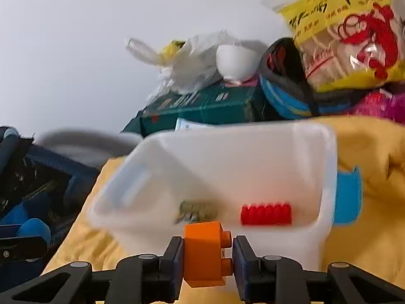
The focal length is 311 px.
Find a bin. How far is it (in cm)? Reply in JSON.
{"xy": [326, 184], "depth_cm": 27.5}
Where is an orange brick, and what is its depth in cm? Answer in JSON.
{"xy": [206, 258], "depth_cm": 12.6}
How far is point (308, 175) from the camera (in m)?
0.403
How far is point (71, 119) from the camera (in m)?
1.040
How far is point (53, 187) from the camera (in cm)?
97.5
